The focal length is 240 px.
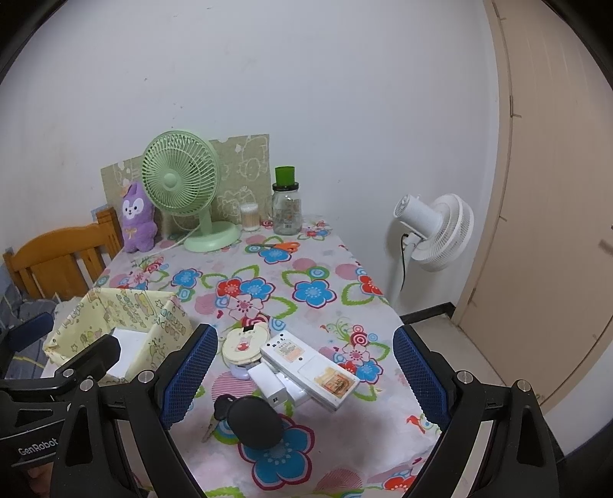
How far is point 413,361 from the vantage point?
0.087m

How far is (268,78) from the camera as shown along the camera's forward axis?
533mm

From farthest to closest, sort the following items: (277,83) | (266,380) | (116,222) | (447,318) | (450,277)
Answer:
(447,318) > (450,277) > (116,222) > (277,83) > (266,380)

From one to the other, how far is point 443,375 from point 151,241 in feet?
2.485

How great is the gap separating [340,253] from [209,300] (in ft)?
1.043

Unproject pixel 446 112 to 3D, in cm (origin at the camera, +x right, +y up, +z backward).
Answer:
(56.2, 59.2, -66.3)

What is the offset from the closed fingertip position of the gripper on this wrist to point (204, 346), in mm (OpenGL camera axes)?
(-47, -2, 33)

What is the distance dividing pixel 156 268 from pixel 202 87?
0.536 m

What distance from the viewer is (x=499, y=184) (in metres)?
0.786

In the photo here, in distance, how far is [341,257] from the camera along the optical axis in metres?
0.549

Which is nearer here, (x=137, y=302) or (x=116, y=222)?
(x=137, y=302)

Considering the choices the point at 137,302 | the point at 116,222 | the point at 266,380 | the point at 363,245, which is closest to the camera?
the point at 266,380

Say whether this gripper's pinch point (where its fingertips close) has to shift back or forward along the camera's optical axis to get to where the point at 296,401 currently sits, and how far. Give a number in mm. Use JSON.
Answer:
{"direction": "forward", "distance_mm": 109}

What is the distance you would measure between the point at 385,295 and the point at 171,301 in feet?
3.252

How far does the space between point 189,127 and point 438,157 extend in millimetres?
897

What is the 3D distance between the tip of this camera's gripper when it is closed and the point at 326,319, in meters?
0.255

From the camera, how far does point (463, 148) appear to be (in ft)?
2.471

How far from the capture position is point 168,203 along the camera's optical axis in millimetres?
483

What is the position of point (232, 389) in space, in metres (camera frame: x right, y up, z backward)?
(-0.093, -0.164, -0.265)

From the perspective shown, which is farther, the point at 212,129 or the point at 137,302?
the point at 212,129

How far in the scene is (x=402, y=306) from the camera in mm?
1165

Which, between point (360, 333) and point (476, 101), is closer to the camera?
point (360, 333)

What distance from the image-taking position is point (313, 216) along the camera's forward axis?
2.556 ft

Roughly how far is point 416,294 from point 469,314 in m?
0.406

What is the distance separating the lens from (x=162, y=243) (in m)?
0.644

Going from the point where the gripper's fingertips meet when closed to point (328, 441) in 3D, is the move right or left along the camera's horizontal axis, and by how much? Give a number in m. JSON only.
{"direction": "right", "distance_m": 0.025}

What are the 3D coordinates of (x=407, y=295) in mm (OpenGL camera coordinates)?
(533, -170, -1127)
